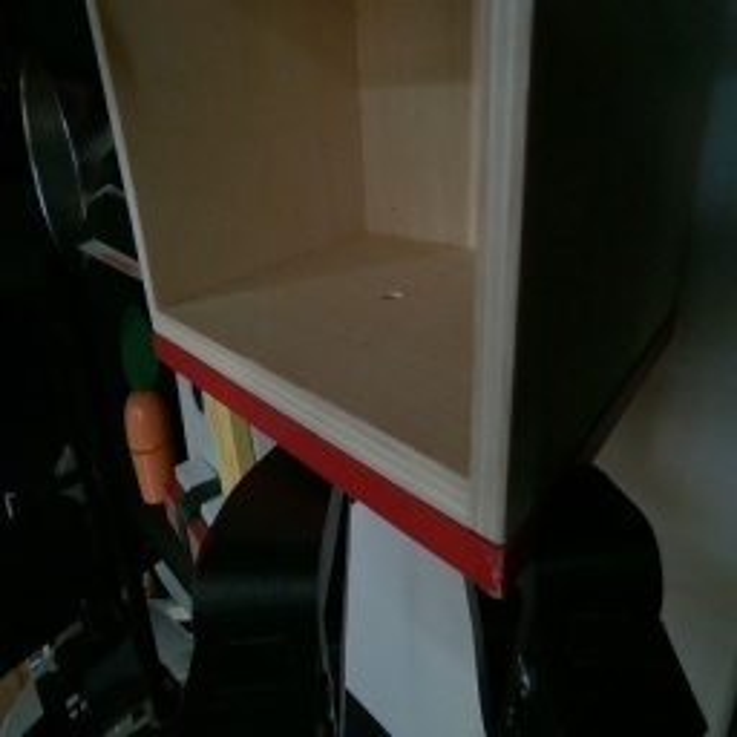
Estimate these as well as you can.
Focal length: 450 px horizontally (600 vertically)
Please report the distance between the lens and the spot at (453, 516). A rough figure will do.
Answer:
Around 6 centimetres.
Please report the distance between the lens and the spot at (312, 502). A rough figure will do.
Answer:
Around 9 centimetres.
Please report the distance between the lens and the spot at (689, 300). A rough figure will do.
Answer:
Around 11 centimetres.
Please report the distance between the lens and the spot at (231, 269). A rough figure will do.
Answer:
Around 14 centimetres.
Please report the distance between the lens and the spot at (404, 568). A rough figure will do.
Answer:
Around 21 centimetres.
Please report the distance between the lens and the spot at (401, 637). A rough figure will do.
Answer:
Around 22 centimetres.
